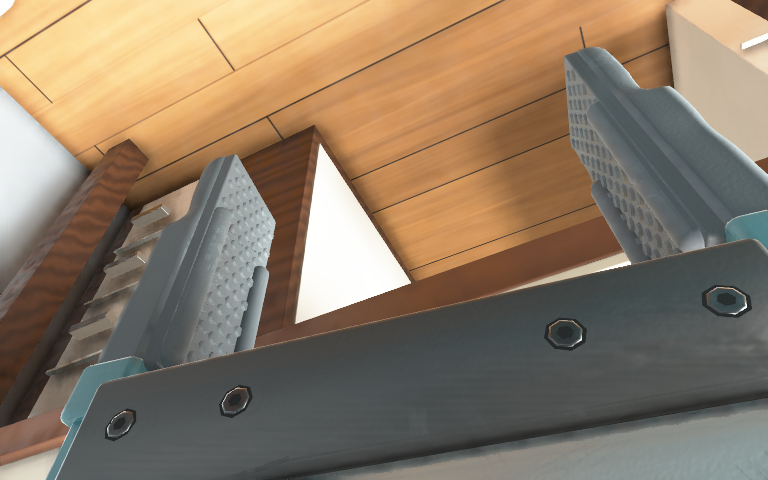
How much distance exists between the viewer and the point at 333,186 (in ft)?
3.379

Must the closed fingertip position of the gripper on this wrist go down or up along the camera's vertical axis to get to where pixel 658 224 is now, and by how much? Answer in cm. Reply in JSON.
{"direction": "down", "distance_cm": 2.5}

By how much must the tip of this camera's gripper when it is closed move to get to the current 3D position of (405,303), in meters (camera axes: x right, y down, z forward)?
(0.009, 0.071, 0.197)

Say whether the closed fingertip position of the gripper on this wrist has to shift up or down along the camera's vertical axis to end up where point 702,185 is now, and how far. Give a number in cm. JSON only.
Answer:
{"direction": "down", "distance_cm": 1.8}

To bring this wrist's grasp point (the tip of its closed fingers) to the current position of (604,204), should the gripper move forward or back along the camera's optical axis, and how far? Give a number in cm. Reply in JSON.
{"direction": "back", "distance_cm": 2.9}

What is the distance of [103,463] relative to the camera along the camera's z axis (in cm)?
6.7

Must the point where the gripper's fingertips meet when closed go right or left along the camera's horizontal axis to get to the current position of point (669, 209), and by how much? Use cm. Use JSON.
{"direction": "right", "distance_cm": 4.2}

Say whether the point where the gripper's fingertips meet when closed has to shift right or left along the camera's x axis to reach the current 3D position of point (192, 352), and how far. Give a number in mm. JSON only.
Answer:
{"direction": "left", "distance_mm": 45}

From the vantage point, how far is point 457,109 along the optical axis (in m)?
1.062

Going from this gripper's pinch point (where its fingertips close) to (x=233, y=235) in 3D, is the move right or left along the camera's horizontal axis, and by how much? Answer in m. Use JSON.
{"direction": "left", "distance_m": 0.046}

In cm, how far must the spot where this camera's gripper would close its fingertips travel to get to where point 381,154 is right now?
99.2

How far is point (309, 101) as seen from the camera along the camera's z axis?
3.420 ft

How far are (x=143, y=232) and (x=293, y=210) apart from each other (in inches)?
15.04

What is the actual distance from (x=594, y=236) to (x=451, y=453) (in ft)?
0.944

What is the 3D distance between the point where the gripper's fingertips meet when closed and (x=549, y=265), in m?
0.195

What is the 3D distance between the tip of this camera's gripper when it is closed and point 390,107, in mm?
938

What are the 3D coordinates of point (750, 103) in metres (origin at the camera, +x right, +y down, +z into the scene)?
(0.554, -0.206, 0.767)

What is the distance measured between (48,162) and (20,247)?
0.214 metres

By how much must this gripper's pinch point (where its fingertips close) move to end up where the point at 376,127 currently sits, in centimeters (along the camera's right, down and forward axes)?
(-2.2, -21.3, 93.4)

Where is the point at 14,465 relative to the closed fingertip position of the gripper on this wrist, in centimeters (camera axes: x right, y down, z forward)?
(-32.6, 22.3, 28.9)
